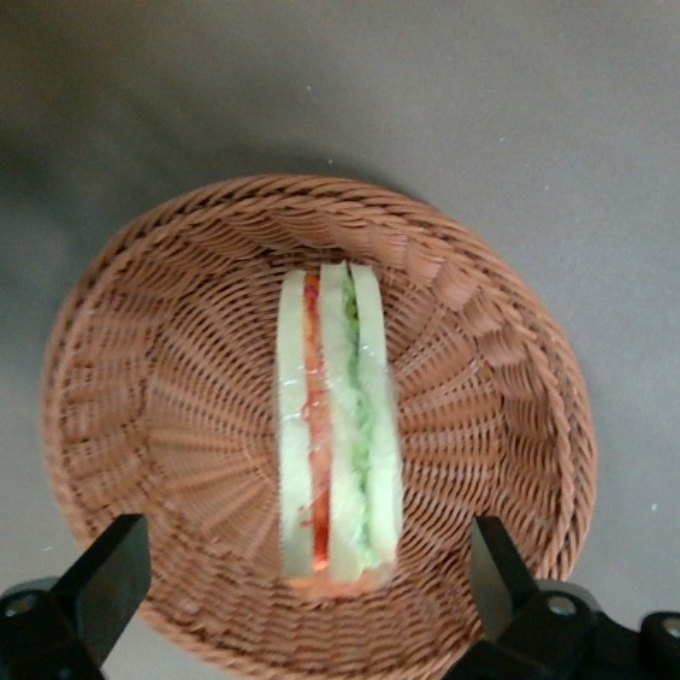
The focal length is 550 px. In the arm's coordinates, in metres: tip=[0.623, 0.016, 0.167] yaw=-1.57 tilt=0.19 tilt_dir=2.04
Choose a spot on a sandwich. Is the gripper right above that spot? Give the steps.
Sandwich: pixel (335, 427)
Going straight down, the gripper lands at: (350, 438)
Offset right in the picture ≈ -0.007 m
Offset up in the picture ≈ 0.003 m
Picture right, in the arm's axes = (cos(yaw), sin(yaw)) = (cos(-1.57), sin(-1.57)) = (0.001, -1.000)
Picture up, in the arm's axes = (-sin(yaw), cos(yaw)) = (1.000, 0.001)
Move = offset right * picture right + offset up * picture up = -0.007 * (0.001, -1.000) + 0.003 * (1.000, 0.001) = (0.003, 0.007) m
Goal = tip + move = (0.623, 0.016) + (0.003, 0.007) = (0.626, 0.023) m
Length of the move = sqrt(0.003^2 + 0.007^2) = 0.008 m
Lined up (within 0.02 m)? 0.008 < 0.02, so yes
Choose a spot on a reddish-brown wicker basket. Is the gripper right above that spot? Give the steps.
Reddish-brown wicker basket: pixel (112, 384)
Going straight down, the gripper lands at: (350, 438)
Offset right in the picture ≈ -0.153 m
Offset up in the picture ≈ -0.008 m (measured in the arm's xy plane; from this camera angle, the point appears above the landing spot)
Picture right, in the arm's axes = (cos(yaw), sin(yaw)) = (cos(-1.57), sin(-1.57)) = (0.001, -1.000)
Picture up, in the arm's axes = (-sin(yaw), cos(yaw)) = (1.000, 0.001)
Move = offset right * picture right + offset up * picture up = -0.153 * (0.001, -1.000) + (-0.008) * (1.000, 0.001) = (-0.008, 0.153) m
Goal = tip + move = (0.623, 0.016) + (-0.008, 0.153) = (0.615, 0.169) m
Length of the move = sqrt((-0.008)^2 + 0.153^2) = 0.153 m
Lined up (within 0.02 m)? 0.153 >= 0.02, so no
